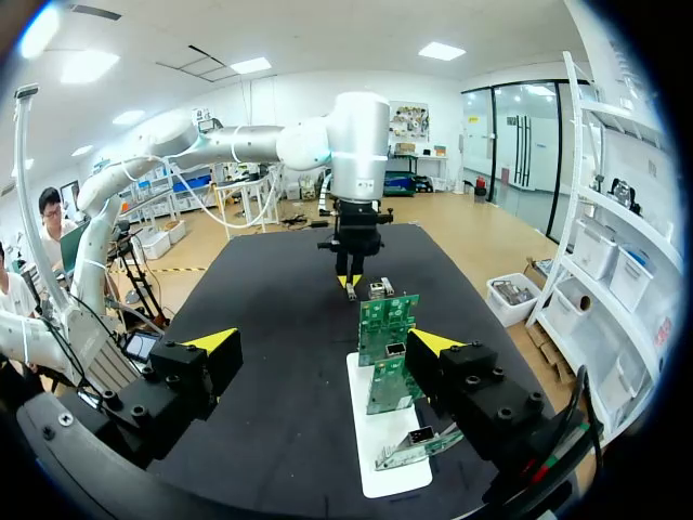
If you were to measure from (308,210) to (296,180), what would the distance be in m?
0.92

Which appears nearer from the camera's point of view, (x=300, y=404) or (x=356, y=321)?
(x=300, y=404)

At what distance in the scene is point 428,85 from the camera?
3.17 m

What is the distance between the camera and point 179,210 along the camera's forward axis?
388.4 centimetres

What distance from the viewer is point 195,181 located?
3526 mm

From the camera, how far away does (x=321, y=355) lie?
13.19 inches

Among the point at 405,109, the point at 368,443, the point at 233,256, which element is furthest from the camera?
the point at 405,109

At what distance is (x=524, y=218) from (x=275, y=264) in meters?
4.00

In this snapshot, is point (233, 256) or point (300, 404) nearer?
point (300, 404)

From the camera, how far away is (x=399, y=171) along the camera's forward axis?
3.78 meters

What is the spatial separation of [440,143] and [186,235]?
15.376ft

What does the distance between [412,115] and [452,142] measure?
100.2cm

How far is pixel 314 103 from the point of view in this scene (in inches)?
132.90

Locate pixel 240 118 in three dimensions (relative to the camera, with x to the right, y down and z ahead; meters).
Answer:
(-1.667, -2.461, 3.421)

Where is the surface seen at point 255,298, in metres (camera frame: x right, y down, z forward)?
(-0.169, 0.099, 0.475)

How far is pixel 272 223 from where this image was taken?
2934 millimetres

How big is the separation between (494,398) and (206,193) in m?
4.62

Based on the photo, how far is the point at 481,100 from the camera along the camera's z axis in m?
2.85

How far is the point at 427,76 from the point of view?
3.08 m

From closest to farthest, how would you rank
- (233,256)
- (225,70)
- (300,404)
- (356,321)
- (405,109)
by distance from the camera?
(300,404) → (356,321) → (233,256) → (225,70) → (405,109)

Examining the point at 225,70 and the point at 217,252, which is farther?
the point at 225,70

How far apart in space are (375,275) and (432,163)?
4.13 m

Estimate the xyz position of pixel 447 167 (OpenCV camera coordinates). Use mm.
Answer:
(2285, -1702, 3899)
